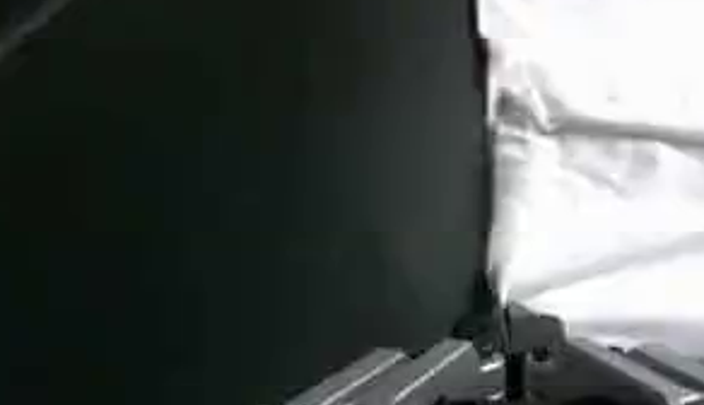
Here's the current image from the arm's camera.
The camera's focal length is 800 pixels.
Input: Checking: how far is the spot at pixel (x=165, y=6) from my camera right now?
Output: Around 411 millimeters
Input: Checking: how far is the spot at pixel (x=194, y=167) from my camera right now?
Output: Around 302 millimeters
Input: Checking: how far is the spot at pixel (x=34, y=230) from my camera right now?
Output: Around 273 millimeters
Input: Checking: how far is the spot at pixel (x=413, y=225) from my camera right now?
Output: Around 275 millimeters
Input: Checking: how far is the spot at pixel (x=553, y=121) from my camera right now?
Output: Around 321 millimeters
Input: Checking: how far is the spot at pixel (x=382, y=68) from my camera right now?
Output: Around 364 millimeters
